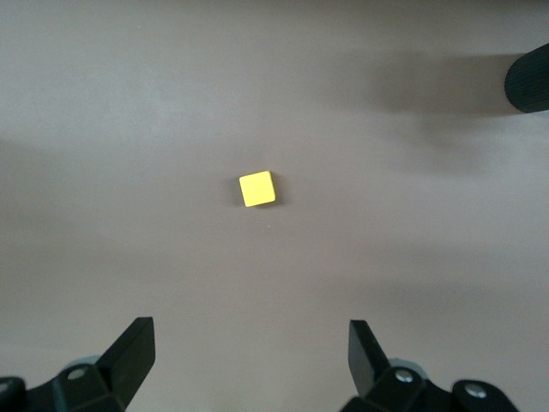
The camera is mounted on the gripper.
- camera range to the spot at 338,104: 559 millimeters
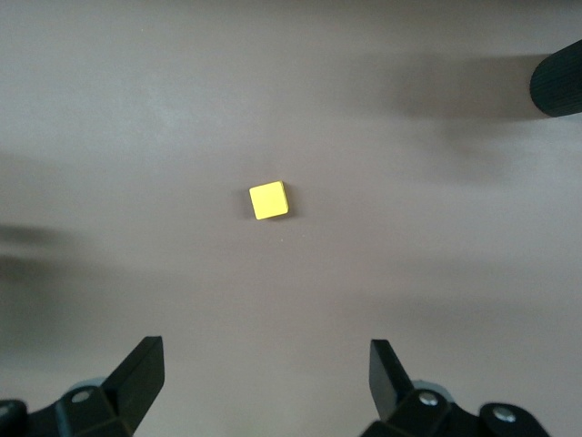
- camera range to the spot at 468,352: 606 millimeters
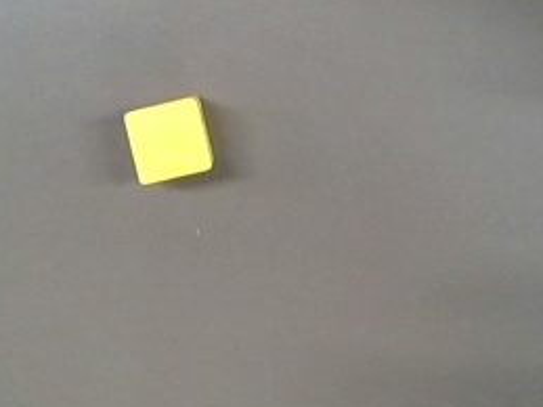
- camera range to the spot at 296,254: 597 millimeters
